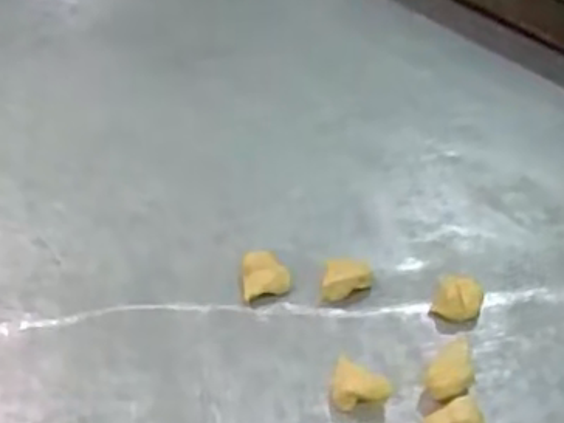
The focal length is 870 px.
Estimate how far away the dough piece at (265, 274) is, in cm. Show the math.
Edge pixels: (256, 250), (256, 304)
Physical size ~ 4.4 cm
Size in pixels = 304 - 250 = 54 px
Distance from the camera = focal length * physical size / size in pixels = 870 * 4.4 / 54 = 70.9 cm
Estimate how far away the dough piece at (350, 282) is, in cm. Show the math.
Edge pixels: (320, 282), (373, 282)
Physical size ~ 4.3 cm
Size in pixels = 373 - 320 = 53 px
Distance from the camera = focal length * physical size / size in pixels = 870 * 4.3 / 53 = 70.6 cm
